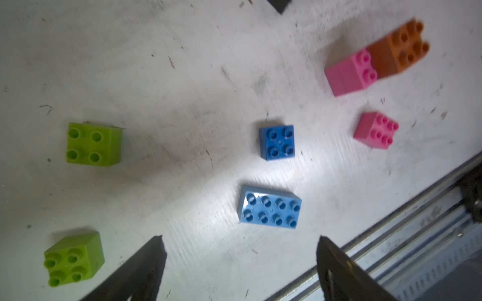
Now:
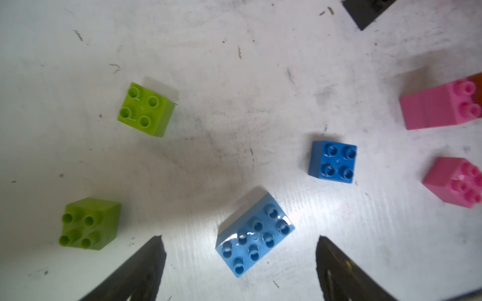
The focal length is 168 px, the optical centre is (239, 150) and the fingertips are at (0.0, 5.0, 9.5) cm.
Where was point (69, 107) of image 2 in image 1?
[12, 160]
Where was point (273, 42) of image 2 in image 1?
[201, 44]
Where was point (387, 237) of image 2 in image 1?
[333, 188]
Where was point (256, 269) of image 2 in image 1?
[236, 246]
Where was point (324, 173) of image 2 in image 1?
[270, 155]
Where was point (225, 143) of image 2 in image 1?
[181, 151]
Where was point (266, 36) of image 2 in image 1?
[193, 39]
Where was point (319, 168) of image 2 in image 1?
[266, 152]
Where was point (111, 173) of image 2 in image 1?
[80, 209]
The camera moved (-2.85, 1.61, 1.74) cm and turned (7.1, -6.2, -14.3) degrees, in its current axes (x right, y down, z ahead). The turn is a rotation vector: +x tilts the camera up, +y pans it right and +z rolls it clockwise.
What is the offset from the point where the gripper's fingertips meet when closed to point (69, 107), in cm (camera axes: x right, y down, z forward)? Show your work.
Same point in image 1: (12, 160)
Lens distortion: small, but non-square pixels can throw off triangulation
Depth ≈ 15.1 cm
Right of the camera ≈ -15.4 cm
Down from the camera ≈ -3.7 cm
From the fingertips = (right, down, depth) − fingertips = (-15.4, -3.7, 15.1) − (0.0, 5.0, 9.5) = (-15.4, -8.7, 5.6) cm
Between the fingers? no
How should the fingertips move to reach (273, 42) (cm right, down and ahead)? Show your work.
Same point in image 1: (201, 44)
Lens distortion: small
Corrected for the turn = (201, 44) rotated by (-7.1, 6.2, 14.3) degrees = (244, 68)
Parallax in x = 244 − 273 = -29 px
Pixels from centre = 244 − 239 = 5 px
Depth = (focal length × move right − pixels from centre × move ahead) ÷ parallax = (168 × (-2.85) − 5 × 1.74) ÷ (-29) = (-478.8 − 8.7) ÷ (-29) = -487.5 ÷ (-29) = 16.8 cm
Right of the camera ≈ 3.3 cm
Down from the camera ≈ -10.1 cm
From the fingertips = (right, down, depth) − fingertips = (3.3, -10.1, 16.8) − (0.0, 5.0, 9.5) = (3.3, -15.1, 7.3) cm
Between the fingers? no
